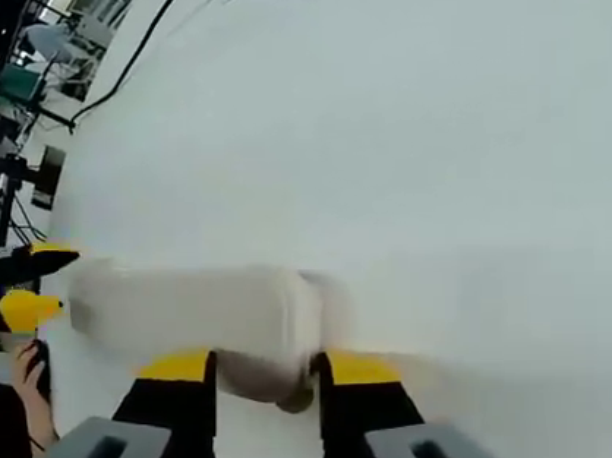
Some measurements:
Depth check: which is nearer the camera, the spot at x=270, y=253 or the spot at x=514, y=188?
The spot at x=514, y=188
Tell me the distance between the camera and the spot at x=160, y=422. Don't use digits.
Two inches
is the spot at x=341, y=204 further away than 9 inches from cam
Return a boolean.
False
